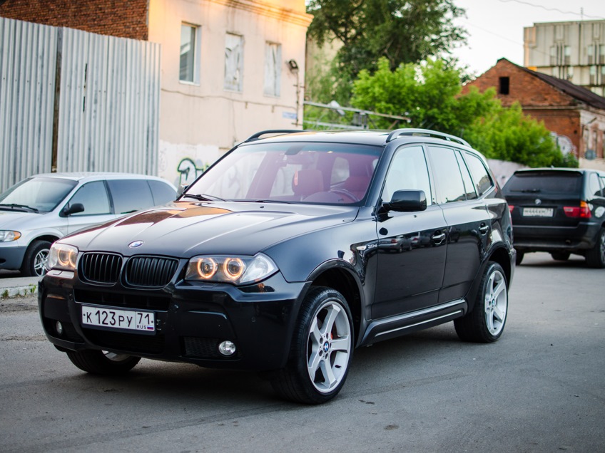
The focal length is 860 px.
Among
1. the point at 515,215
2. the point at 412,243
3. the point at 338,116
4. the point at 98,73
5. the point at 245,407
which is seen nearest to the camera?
the point at 245,407

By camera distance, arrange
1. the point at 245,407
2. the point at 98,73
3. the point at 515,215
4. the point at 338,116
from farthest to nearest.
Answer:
the point at 338,116
the point at 98,73
the point at 515,215
the point at 245,407

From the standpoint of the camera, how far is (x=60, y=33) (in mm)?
19813

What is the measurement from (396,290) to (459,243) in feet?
3.89

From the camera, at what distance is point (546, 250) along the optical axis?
55.4 ft

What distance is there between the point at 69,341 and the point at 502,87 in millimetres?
71032

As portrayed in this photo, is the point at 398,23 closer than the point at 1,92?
No

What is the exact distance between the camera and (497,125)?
57.3 metres

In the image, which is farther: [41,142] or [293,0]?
[293,0]

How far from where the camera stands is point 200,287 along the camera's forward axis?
4.82m

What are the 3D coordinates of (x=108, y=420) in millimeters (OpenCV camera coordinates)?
(-1074, 1078, 4770)

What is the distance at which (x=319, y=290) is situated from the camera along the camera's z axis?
5219 millimetres

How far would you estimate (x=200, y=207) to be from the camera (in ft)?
20.0

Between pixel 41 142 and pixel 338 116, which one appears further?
pixel 338 116

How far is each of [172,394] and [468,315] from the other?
318 centimetres

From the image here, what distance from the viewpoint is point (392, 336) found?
20.4 feet

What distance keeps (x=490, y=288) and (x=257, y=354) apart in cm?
350

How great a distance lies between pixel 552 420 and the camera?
5102 millimetres

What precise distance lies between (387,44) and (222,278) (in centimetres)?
4878

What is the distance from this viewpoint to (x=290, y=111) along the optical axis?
29078 millimetres

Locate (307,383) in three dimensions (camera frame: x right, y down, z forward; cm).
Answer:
(3, 93, 511)

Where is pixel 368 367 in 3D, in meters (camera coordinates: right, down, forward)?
(0.50, 1.08, 6.55)

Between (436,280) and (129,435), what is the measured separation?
121 inches
